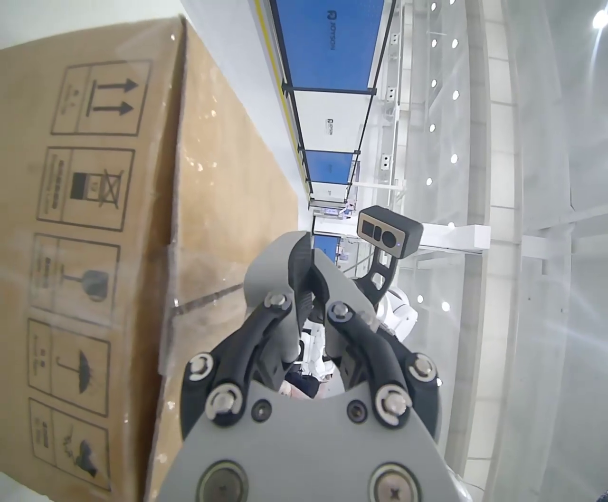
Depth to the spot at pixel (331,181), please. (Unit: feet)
18.2
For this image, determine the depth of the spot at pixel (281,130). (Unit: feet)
9.9
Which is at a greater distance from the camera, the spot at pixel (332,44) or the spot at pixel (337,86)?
spot at pixel (337,86)
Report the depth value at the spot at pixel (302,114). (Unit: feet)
10.6
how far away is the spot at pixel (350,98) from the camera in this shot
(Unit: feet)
9.3
